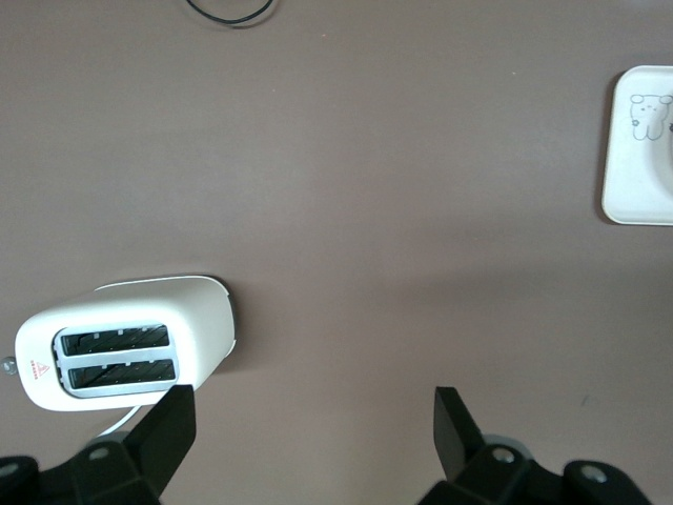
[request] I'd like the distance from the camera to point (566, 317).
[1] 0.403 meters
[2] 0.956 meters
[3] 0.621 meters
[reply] [3]
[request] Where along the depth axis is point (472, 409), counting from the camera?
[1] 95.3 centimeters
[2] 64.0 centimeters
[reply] [2]
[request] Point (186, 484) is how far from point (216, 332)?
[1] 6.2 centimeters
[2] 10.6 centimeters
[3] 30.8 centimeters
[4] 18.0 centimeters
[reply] [3]
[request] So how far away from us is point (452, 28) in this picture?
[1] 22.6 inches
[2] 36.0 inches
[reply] [1]
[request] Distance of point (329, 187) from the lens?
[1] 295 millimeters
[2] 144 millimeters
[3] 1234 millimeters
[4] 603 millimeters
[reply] [4]
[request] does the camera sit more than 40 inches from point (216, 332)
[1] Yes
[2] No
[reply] [2]
